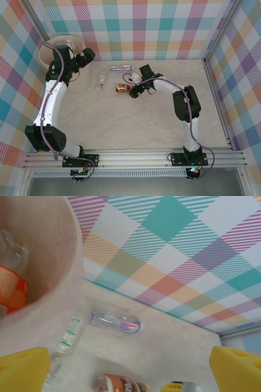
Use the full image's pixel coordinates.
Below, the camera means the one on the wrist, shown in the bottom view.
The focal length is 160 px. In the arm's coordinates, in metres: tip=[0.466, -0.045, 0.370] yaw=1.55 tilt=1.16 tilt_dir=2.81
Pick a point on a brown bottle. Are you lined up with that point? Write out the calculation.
Brown bottle: pixel (120, 385)
Going straight down, the gripper lands at: (31, 390)
Error right in the picture ≈ 0.174 m
Error up in the picture ≈ 0.013 m
Picture right, in the arm's axes = (cos(yaw), sin(yaw)) = (cos(1.55), sin(1.55)) = (0.021, 1.000)
Picture up, in the arm's axes = (-sin(yaw), cos(yaw)) = (-1.000, 0.021)
Move = error right × picture right + error up × picture up = 0.174 × (0.021, 1.000) + 0.013 × (-1.000, 0.021) = (-0.009, 0.174) m
New position = tip + move = (0.466, -0.045) + (-0.009, 0.174) = (0.457, 0.129) m
Length of the move = √((-0.009)² + 0.174²) = 0.174 m
Lined up (within 0.02 m)? 0.174 ≥ 0.02, so no
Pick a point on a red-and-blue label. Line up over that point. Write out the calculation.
Red-and-blue label: pixel (131, 327)
Going straight down, the gripper lands at: (31, 390)
Error right in the picture ≈ 0.213 m
Error up in the picture ≈ 0.169 m
Picture right, in the arm's axes = (cos(yaw), sin(yaw)) = (cos(1.55), sin(1.55)) = (0.021, 1.000)
Picture up, in the arm's axes = (-sin(yaw), cos(yaw)) = (-1.000, 0.021)
Move = error right × picture right + error up × picture up = 0.213 × (0.021, 1.000) + 0.169 × (-1.000, 0.021) = (-0.165, 0.217) m
New position = tip + move = (0.466, -0.045) + (-0.165, 0.217) = (0.301, 0.172) m
Length of the move = √((-0.165)² + 0.217²) = 0.273 m
Lined up before moving (within 0.02 m)? 0.273 ≥ 0.02, so no
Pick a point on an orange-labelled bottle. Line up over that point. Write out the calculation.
Orange-labelled bottle: pixel (12, 290)
Going straight down, the gripper lands at: (31, 390)
Error right in the picture ≈ -0.083 m
Error up in the picture ≈ 0.094 m
Picture right, in the arm's axes = (cos(yaw), sin(yaw)) = (cos(1.55), sin(1.55)) = (0.021, 1.000)
Picture up, in the arm's axes = (-sin(yaw), cos(yaw)) = (-1.000, 0.021)
Move = error right × picture right + error up × picture up = -0.083 × (0.021, 1.000) + 0.094 × (-1.000, 0.021) = (-0.096, -0.081) m
New position = tip + move = (0.466, -0.045) + (-0.096, -0.081) = (0.370, -0.126) m
Length of the move = √((-0.096)² + (-0.081)²) = 0.126 m
Lined up before moving (within 0.02 m)? 0.126 ≥ 0.02, so no
